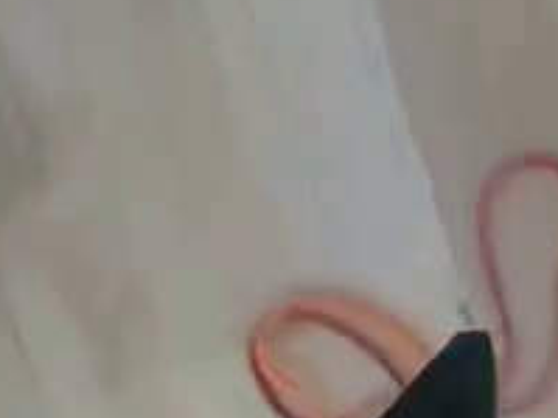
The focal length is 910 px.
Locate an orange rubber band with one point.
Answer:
(321, 360)

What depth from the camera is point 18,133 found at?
11.72 inches

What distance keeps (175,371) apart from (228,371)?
0.69 inches

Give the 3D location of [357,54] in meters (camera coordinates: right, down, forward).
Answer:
(0.023, -0.044, 0.261)

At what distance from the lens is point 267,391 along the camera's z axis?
29.2 centimetres

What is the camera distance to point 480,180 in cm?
25.8

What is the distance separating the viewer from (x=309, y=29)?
0.26m

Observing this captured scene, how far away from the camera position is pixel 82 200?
0.30 m

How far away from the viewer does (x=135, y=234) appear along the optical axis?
0.29 m

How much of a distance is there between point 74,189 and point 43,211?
13mm

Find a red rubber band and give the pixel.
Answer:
[531, 237]

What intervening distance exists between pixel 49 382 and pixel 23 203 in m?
0.06

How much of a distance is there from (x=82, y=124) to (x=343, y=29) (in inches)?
3.41

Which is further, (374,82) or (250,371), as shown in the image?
(250,371)

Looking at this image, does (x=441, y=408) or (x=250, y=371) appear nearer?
(x=441, y=408)

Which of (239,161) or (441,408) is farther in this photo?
(239,161)

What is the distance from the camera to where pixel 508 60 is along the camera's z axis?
0.815 ft

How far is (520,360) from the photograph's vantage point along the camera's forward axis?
10.46 inches

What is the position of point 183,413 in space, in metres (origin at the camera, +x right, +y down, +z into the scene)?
(-0.029, 0.066, 0.302)
